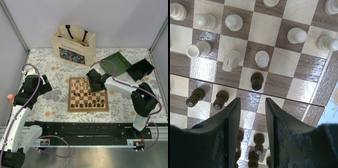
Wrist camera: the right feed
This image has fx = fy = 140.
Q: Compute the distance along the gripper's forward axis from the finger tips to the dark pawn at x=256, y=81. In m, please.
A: 0.014 meters
